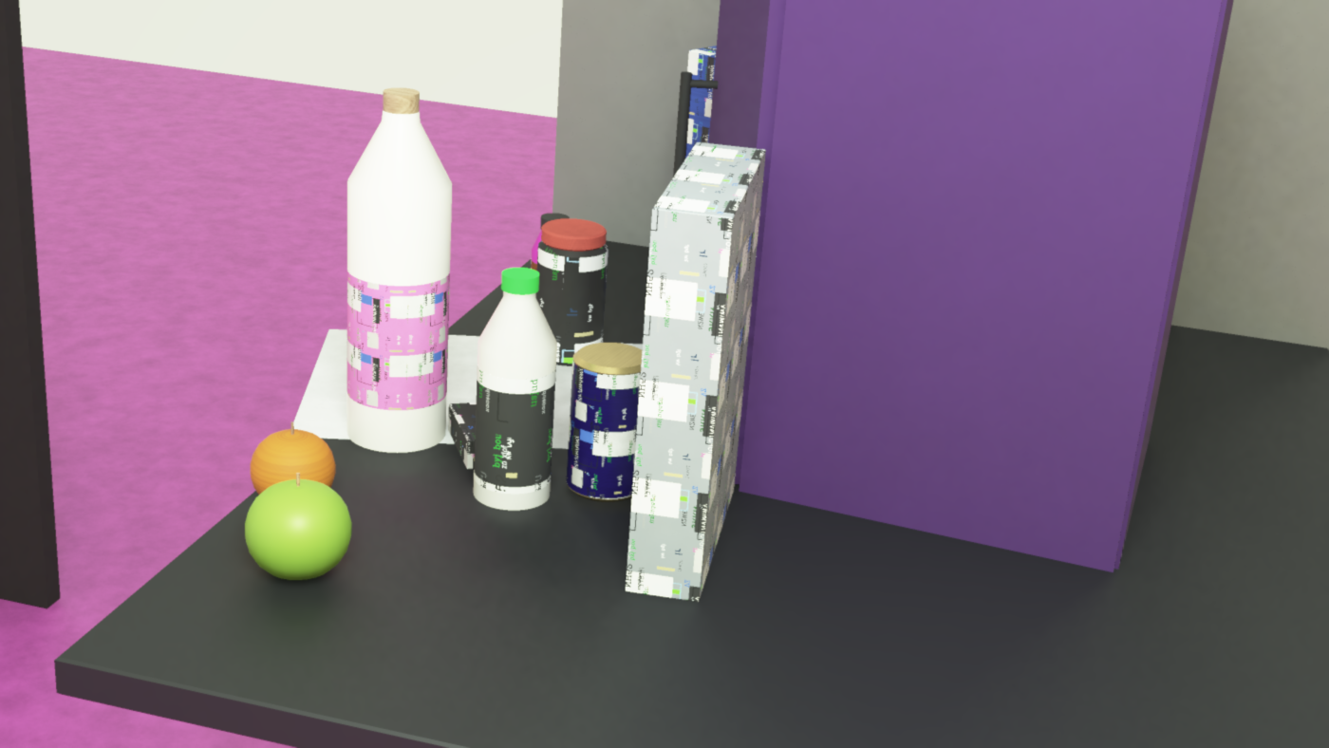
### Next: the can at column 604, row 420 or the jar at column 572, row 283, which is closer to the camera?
can

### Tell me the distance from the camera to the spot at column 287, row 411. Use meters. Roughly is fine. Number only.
3.6

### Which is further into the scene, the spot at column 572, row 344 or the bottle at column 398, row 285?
spot at column 572, row 344

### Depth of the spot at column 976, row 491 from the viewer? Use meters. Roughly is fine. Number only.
1.4

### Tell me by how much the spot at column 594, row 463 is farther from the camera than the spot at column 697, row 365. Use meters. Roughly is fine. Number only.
0.2

